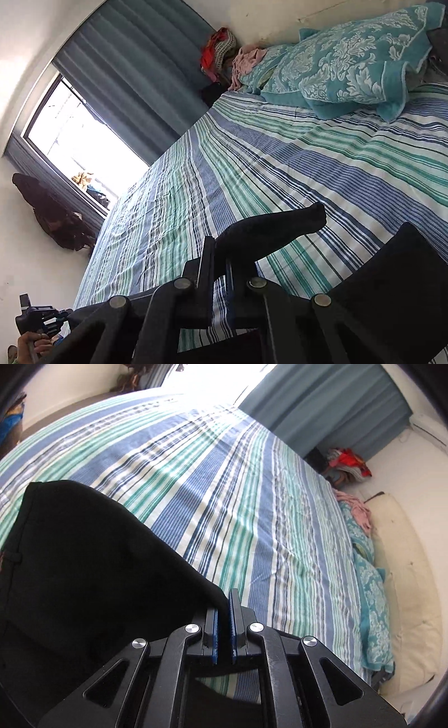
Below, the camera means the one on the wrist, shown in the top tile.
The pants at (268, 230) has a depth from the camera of 0.118 m.
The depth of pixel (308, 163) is 0.371 m.
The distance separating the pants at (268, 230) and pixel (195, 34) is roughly 2.660 m.
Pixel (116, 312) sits 0.056 m from the camera.
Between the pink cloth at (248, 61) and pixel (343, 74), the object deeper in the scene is the pink cloth at (248, 61).
